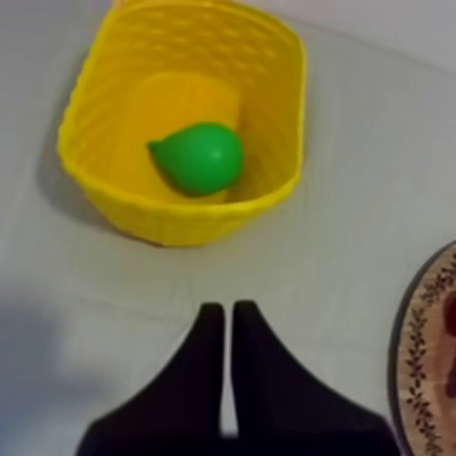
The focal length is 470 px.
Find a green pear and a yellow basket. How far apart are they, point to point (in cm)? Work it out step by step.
Green pear: pixel (200, 157), depth ≈ 42.7 cm
Yellow basket: pixel (281, 134), depth ≈ 40.7 cm
Difference in the image plane ≈ 7.4 cm
Depth difference = 42.7 - 40.7 = 2.0 cm
Total distance = sqrt(difference in the image plane^2 + depth difference^2) = sqrt(7.4^2 + 2.0^2) = 7.7 cm
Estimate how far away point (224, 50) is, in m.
0.47
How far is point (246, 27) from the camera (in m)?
0.44
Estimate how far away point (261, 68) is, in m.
0.47
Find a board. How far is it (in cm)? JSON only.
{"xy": [417, 364], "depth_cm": 42.7}
